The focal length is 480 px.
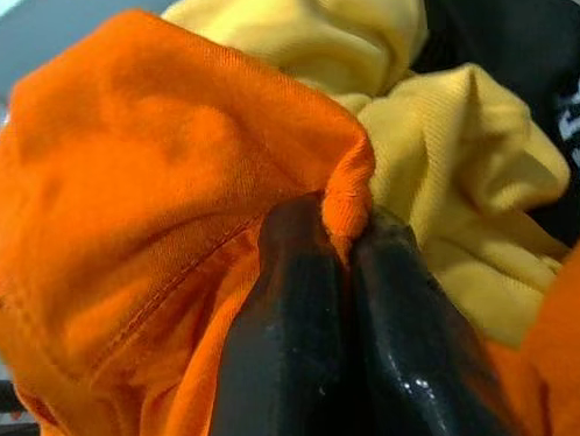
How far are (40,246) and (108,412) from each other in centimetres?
4.2

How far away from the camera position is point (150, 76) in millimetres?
101

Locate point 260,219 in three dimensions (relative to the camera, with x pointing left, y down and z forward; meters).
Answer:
(0.006, 0.000, 0.103)

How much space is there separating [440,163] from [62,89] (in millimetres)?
90

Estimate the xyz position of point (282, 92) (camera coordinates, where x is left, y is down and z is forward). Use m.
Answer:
(0.002, -0.024, 0.091)

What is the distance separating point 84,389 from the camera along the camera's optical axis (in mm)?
112

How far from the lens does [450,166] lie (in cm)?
11.4

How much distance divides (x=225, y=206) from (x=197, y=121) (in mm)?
19

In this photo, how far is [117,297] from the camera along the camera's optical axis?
0.343 ft

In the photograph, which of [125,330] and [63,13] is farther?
[63,13]

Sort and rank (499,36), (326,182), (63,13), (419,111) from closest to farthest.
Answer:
(326,182)
(419,111)
(499,36)
(63,13)

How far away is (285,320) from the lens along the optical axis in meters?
0.061

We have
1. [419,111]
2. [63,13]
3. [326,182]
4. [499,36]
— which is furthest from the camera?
[63,13]

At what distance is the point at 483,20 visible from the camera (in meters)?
0.213

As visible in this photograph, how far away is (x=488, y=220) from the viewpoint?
13.3 cm

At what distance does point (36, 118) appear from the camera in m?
0.113

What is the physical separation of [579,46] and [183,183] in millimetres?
192

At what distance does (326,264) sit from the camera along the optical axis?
0.070 m

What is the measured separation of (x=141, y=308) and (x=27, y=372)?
0.035 metres

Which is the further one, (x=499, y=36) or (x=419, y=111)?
(x=499, y=36)

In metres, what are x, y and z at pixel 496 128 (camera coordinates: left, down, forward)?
(-0.057, -0.024, 0.128)

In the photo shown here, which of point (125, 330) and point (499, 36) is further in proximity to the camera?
point (499, 36)

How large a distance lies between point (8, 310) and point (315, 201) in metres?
0.076
